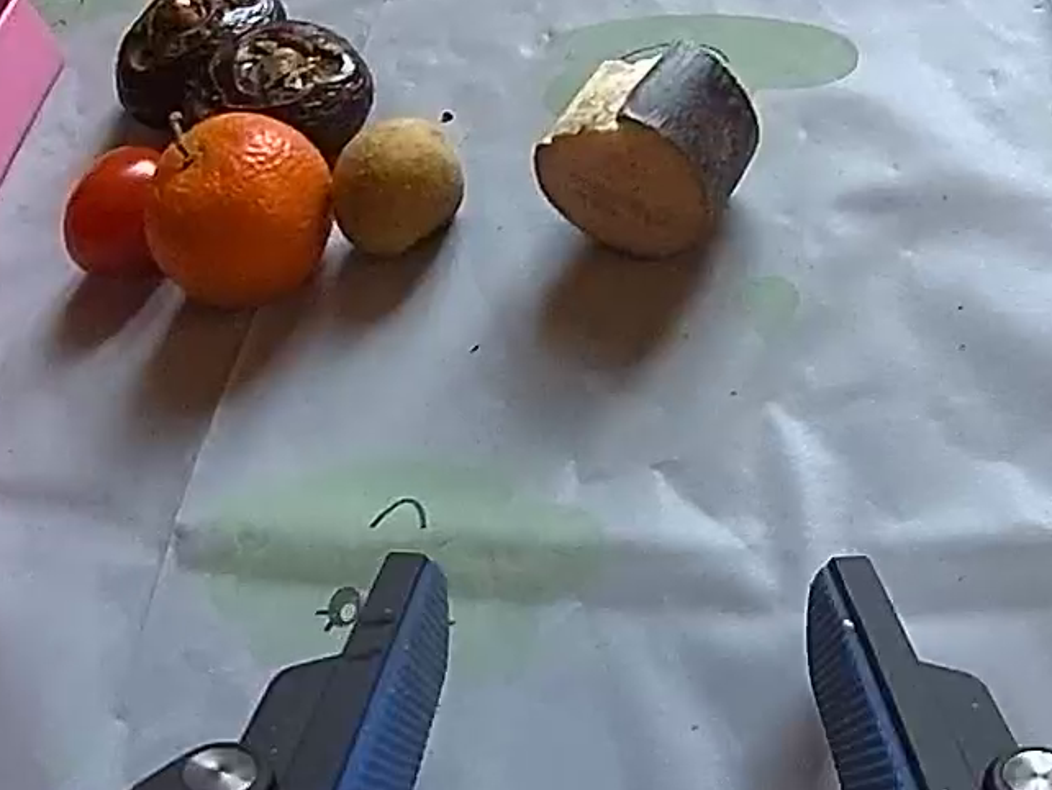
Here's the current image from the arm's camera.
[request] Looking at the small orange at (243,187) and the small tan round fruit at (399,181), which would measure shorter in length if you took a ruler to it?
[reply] the small tan round fruit
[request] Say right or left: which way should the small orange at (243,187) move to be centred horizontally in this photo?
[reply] right
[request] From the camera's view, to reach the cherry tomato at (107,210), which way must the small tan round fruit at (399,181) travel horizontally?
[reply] left
